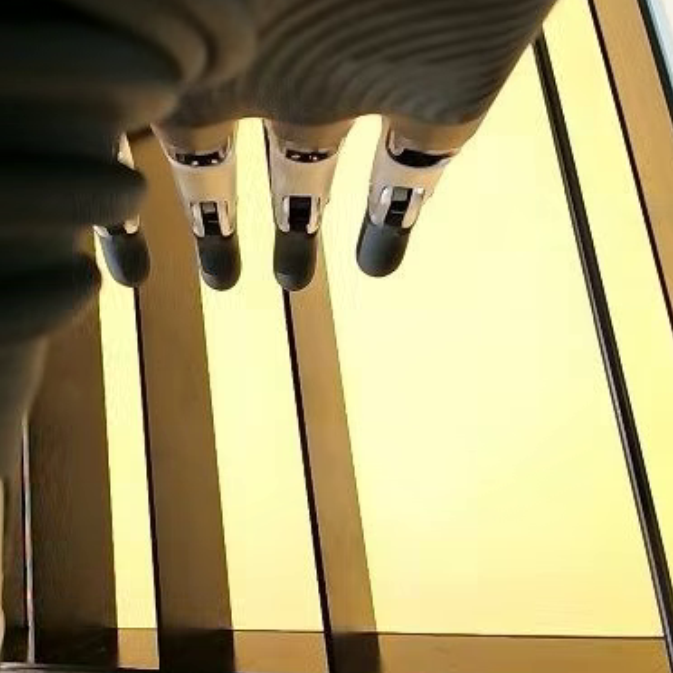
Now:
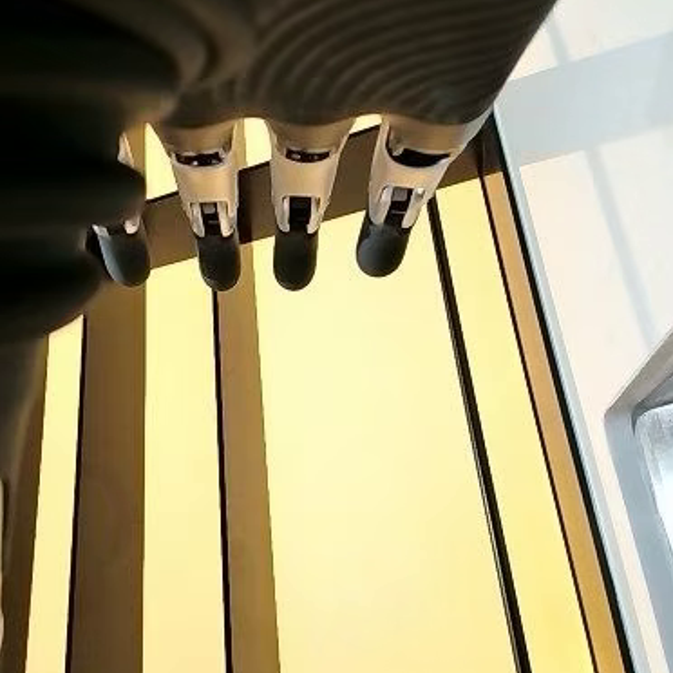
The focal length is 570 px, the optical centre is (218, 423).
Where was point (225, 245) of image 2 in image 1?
on the gripper
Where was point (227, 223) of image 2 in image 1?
on the gripper
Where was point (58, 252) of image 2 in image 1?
on the gripper
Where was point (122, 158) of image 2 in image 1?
on the gripper
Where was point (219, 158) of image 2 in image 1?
on the gripper
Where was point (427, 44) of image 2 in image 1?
on the gripper
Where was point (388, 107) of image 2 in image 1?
on the gripper
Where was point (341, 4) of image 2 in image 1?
on the gripper
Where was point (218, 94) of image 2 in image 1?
on the gripper
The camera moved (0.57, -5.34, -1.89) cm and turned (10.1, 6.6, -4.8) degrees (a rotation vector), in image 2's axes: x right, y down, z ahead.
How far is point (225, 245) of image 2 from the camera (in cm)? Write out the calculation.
Match in image 1: it moves with the camera, so can't triangulate
Depth by eye ≈ 16.7 cm
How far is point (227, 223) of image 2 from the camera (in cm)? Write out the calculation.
Match in image 1: it moves with the camera, so can't triangulate
Depth by eye ≈ 16.0 cm
